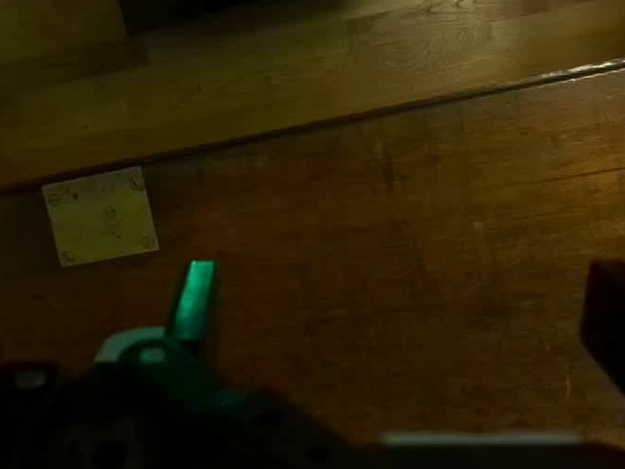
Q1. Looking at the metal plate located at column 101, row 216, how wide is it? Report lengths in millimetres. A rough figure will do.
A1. 79

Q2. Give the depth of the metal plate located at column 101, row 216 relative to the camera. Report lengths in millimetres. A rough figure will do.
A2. 530

